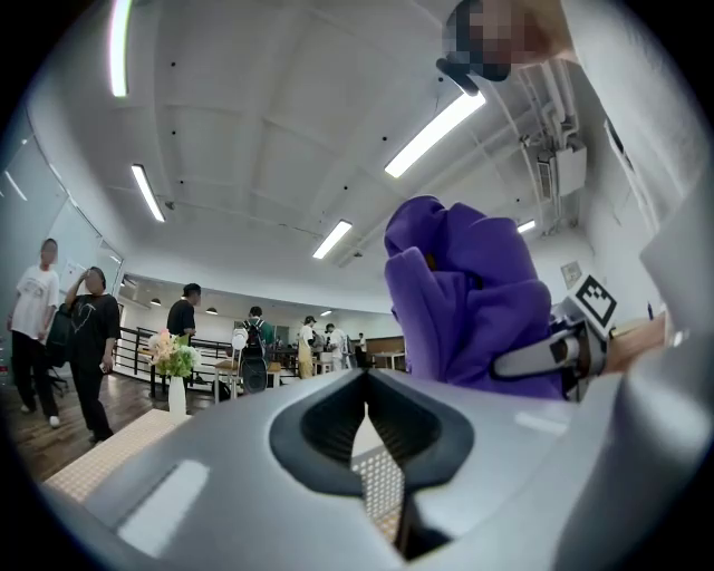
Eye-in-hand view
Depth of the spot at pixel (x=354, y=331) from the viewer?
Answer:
~19.3 feet.
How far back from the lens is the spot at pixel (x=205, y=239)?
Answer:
~9.8 feet.
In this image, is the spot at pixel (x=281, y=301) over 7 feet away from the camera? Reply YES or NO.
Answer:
YES.
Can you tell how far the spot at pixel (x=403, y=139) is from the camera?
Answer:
~6.1 feet.
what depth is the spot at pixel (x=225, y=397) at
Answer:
~6.5 feet.
